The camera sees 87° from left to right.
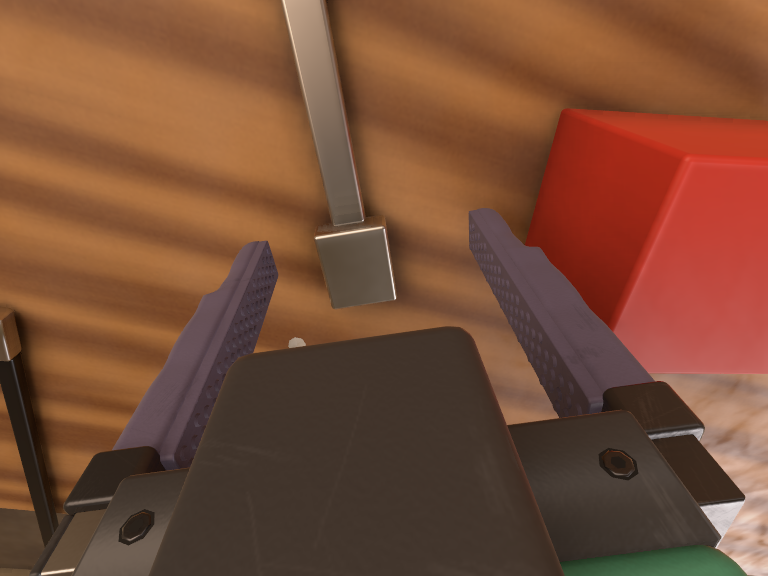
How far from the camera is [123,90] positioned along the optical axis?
0.16 metres

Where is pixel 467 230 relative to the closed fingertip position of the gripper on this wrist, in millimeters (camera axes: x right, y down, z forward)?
(47, -11, 36)

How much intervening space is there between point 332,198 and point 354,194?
10mm

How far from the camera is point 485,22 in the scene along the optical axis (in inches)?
6.18

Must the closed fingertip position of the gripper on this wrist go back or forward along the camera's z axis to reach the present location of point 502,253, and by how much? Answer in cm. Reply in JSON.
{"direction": "back", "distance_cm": 3.8}

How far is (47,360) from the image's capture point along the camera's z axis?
0.23 meters

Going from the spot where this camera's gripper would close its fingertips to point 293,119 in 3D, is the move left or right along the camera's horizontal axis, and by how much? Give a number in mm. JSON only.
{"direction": "left", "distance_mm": 33}

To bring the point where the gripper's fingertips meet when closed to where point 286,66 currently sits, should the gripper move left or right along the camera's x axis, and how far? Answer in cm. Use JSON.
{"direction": "left", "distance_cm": 3.3}

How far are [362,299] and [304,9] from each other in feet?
0.40

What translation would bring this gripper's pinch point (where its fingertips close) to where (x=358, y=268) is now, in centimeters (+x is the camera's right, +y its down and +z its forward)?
(-0.7, 0.9, 2.7)

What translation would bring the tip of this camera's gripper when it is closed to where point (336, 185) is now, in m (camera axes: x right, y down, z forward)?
(-0.015, -0.027, 0.011)

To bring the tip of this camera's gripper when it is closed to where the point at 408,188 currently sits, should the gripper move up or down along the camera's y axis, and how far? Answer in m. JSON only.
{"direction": "up", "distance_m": 0.028}

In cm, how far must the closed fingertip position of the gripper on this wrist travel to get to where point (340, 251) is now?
2.6

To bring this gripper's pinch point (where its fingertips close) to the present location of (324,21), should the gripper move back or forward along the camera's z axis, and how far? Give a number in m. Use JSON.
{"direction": "back", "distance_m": 0.021}

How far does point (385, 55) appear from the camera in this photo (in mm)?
161

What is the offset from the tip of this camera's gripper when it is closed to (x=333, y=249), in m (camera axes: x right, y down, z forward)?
(-0.018, 0.000, 0.021)

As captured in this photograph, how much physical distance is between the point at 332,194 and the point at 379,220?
2.5 cm

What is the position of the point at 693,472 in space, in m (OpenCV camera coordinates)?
(0.049, 0.029, 0.064)

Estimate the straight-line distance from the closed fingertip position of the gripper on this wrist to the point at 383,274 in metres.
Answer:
0.03

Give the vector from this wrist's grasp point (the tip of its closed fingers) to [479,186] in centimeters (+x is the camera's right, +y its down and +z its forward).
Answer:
(5.1, -3.0, 2.4)
